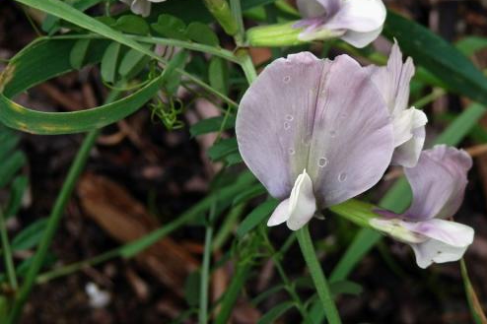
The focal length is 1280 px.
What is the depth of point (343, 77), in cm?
13.6
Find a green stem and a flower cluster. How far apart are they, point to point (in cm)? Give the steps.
Green stem: pixel (167, 43), depth ≈ 14.9 cm
Flower cluster: pixel (307, 92), depth ≈ 13.7 cm
Offset in the image plane ≈ 1.7 cm
Depth offset = 14.9 - 13.7 = 1.2 cm
Straight-line distance = sqrt(offset in the image plane^2 + depth offset^2) = sqrt(1.7^2 + 1.2^2) = 2.1 cm
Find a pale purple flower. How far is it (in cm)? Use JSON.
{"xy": [314, 133], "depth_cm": 14.0}
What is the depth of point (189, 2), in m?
0.161
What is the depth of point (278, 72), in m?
0.134
